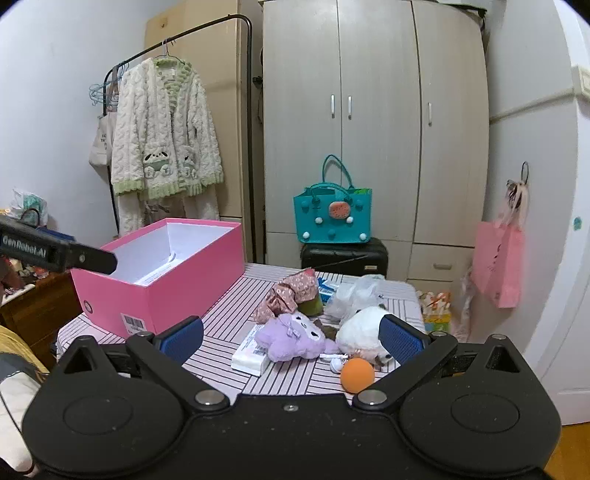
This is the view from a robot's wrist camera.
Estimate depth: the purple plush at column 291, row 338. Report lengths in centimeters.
About 32.2cm from the camera.

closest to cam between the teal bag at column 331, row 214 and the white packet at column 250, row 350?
The white packet is the nearer one.

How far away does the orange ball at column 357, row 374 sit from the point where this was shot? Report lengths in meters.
0.285m.

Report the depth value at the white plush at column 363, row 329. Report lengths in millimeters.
315mm or so.

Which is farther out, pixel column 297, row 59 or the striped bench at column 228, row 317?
That would be pixel column 297, row 59.

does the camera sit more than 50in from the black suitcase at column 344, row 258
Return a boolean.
false

